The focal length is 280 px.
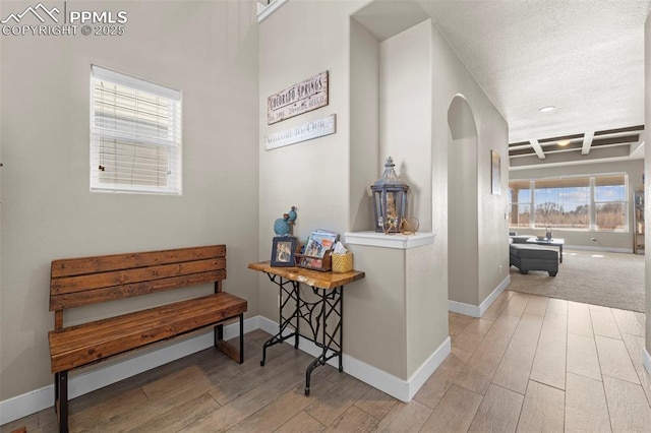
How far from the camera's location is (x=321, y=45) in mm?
2383

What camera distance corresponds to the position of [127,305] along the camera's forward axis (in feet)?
6.95

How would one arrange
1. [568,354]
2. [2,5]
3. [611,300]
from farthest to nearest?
1. [611,300]
2. [568,354]
3. [2,5]

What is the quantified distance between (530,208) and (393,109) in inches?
371

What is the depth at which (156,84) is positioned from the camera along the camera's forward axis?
2275mm

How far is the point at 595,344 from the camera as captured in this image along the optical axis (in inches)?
104

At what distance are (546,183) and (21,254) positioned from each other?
38.5ft

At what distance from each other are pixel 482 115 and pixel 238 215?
3.21 m

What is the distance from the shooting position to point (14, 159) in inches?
67.1

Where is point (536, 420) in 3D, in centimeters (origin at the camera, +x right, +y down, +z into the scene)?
(126, 122, 167)

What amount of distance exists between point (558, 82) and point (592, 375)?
10.2 feet

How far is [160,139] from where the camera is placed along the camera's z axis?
2.34 metres

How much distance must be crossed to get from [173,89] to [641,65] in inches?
182

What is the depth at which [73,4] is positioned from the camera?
190 cm

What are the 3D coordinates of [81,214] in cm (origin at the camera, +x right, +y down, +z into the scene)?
(-169, -1, 194)

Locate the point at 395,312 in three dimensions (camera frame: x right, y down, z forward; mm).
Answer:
(476, 657, 1918)

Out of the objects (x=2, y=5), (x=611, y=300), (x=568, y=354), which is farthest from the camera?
(x=611, y=300)

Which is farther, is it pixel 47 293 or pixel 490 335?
pixel 490 335

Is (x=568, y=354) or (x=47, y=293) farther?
(x=568, y=354)

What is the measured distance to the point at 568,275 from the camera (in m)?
5.21

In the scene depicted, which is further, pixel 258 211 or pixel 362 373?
pixel 258 211

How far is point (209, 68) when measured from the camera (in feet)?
8.49

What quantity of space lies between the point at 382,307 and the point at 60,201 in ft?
7.49
